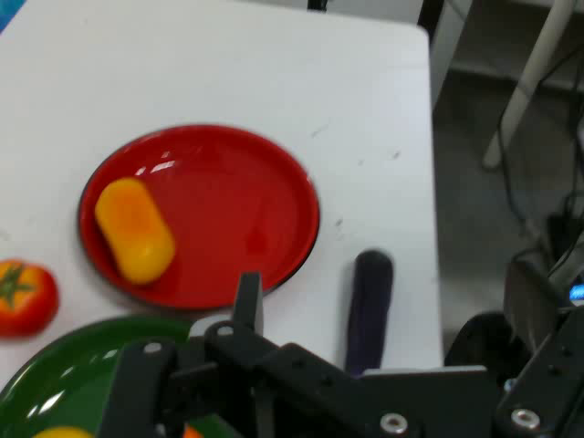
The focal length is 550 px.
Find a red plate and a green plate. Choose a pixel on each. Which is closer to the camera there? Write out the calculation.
Red plate: at (238, 203), depth ≈ 59.5 cm
Green plate: at (61, 388), depth ≈ 46.0 cm
Comparison: 46.0 < 59.5
Closer: green plate
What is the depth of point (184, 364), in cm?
12.9
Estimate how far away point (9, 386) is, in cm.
43.5
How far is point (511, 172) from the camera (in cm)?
183.7
